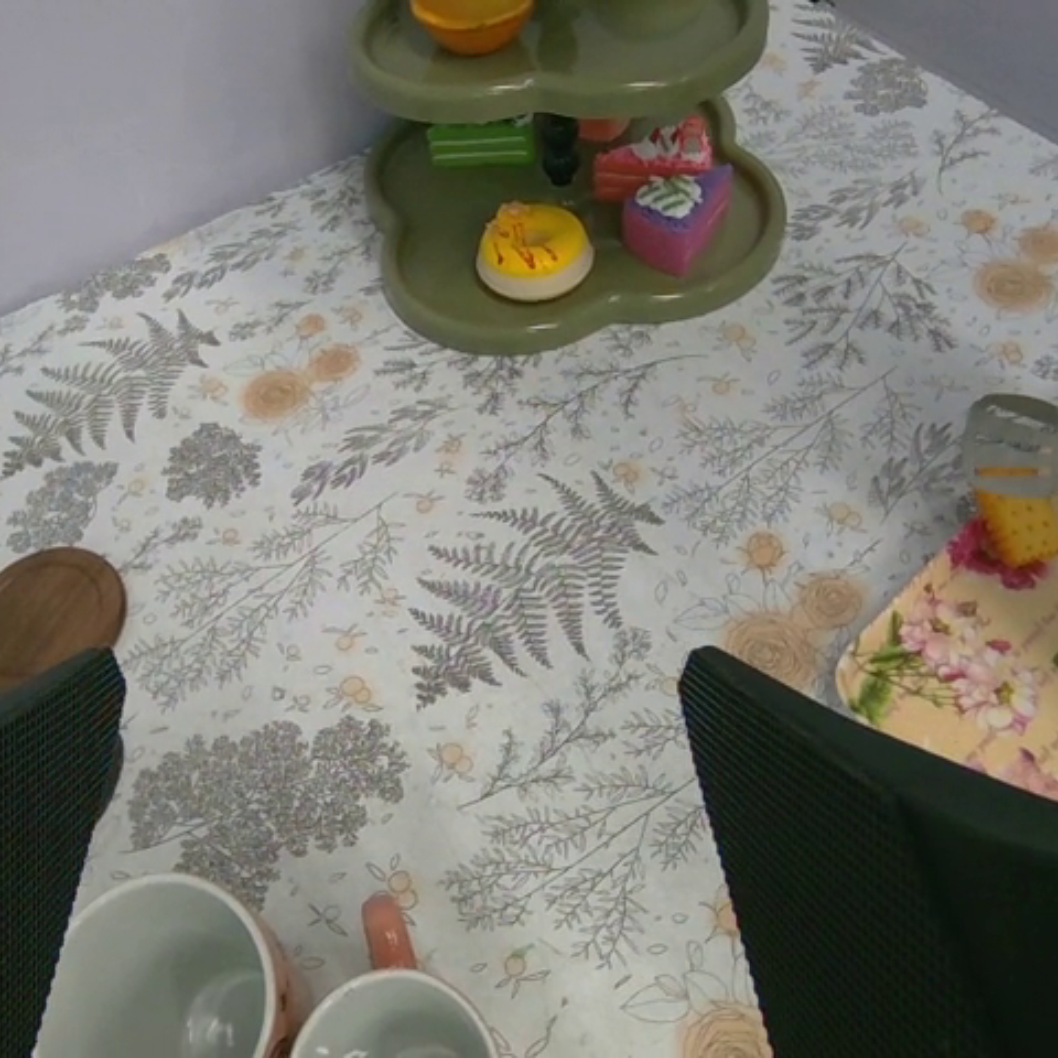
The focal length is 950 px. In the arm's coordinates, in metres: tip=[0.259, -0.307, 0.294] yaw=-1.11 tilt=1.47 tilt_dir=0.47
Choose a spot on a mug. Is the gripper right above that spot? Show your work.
Mug: pixel (177, 986)
Going straight down, the gripper lands at: (502, 975)
Offset right in the picture ≈ -0.123 m
Offset up in the picture ≈ -0.007 m
Picture right, in the arm's axes = (cos(yaw), sin(yaw)) = (cos(-1.11), sin(-1.11)) = (0.445, -0.896)
Picture up, in the arm's axes = (-sin(yaw), cos(yaw)) = (0.896, 0.445)
Move = offset right * picture right + offset up * picture up = -0.123 * (0.445, -0.896) + (-0.007) * (0.896, 0.445) = (-0.061, 0.107) m
Goal = tip + move = (0.259, -0.307) + (-0.061, 0.107) = (0.198, -0.200) m
Length of the move = sqrt((-0.061)^2 + 0.107^2) = 0.123 m
Lined up (within 0.02 m)? 0.123 >= 0.02, so no
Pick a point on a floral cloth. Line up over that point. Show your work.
Floral cloth: pixel (437, 541)
Going straight down, the gripper lands at: (502, 975)
Offset right in the picture ≈ -0.023 m
Offset up in the picture ≈ 0.210 m
Picture right, in the arm's axes = (cos(yaw), sin(yaw)) = (cos(-1.11), sin(-1.11)) = (0.445, -0.896)
Picture up, in the arm's axes = (-sin(yaw), cos(yaw)) = (0.896, 0.445)
Move = offset right * picture right + offset up * picture up = -0.023 * (0.445, -0.896) + 0.210 * (0.896, 0.445) = (0.178, 0.114) m
Goal = tip + move = (0.259, -0.307) + (0.178, 0.114) = (0.437, -0.193) m
Length of the move = sqrt(0.178^2 + 0.114^2) = 0.211 m
Lined up before the move (within 0.02 m)? 0.211 >= 0.02, so no
